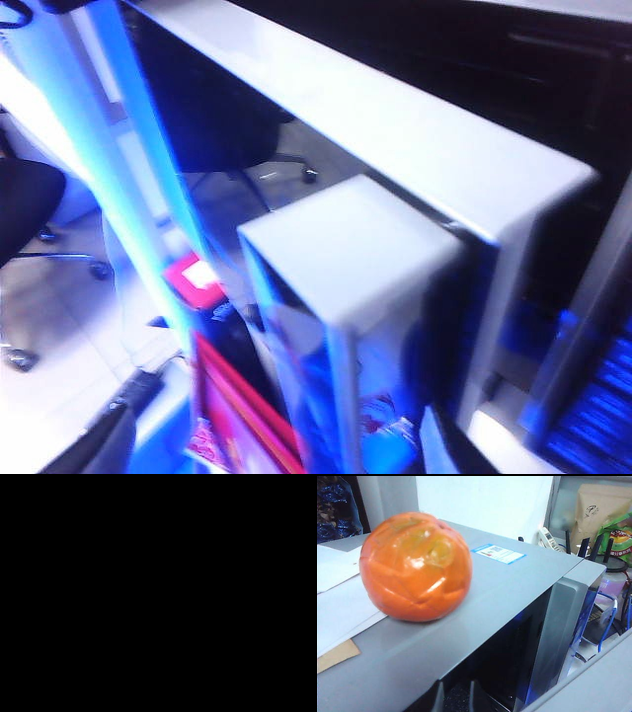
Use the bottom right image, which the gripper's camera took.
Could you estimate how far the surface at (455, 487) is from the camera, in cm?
Approx. 55.3 centimetres
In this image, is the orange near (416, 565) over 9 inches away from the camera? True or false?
False
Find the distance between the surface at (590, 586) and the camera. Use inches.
Approx. 9.6 inches
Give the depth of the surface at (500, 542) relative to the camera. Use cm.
Approx. 33.4 centimetres
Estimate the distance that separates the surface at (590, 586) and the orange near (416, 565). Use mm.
Approx. 195 millimetres
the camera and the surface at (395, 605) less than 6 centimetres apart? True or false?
False
